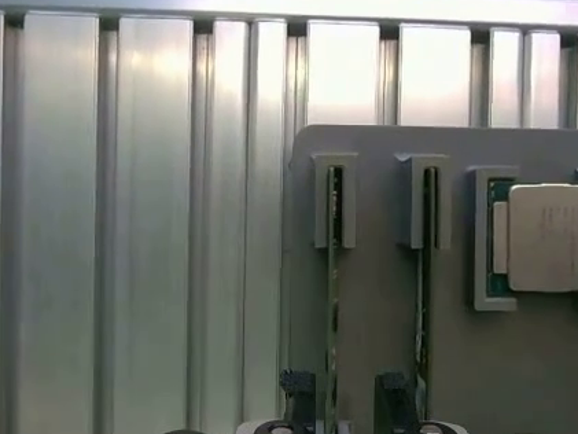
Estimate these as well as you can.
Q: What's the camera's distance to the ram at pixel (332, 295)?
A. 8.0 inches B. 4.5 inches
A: A. 8.0 inches
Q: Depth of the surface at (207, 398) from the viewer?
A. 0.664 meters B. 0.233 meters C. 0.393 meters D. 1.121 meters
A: B. 0.233 meters
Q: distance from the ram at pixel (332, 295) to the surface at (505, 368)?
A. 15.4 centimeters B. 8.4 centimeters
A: B. 8.4 centimeters
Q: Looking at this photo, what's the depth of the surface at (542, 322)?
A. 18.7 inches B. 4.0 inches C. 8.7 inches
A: C. 8.7 inches
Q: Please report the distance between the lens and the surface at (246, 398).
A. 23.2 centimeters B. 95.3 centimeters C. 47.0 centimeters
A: A. 23.2 centimeters
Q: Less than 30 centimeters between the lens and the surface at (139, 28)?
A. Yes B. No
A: A. Yes
